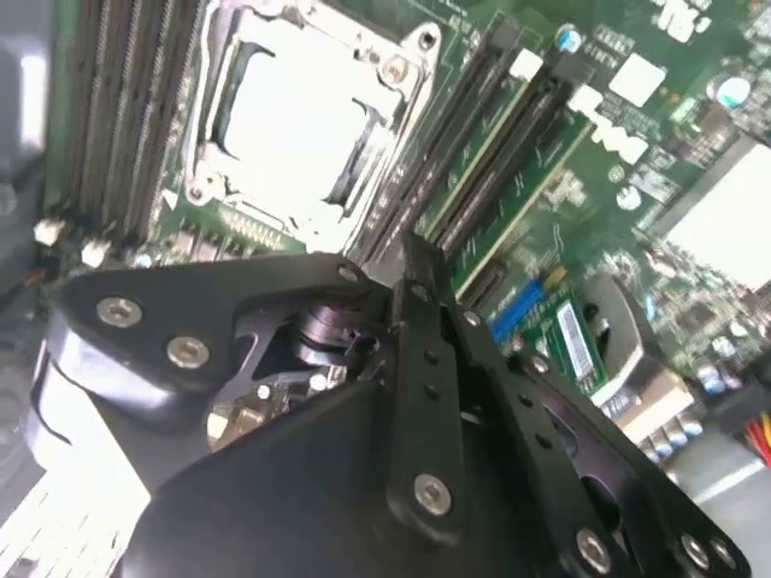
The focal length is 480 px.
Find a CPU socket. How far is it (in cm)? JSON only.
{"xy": [319, 99], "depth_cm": 16.3}
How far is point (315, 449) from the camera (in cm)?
7.3
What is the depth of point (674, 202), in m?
0.175
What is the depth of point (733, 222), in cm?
16.7
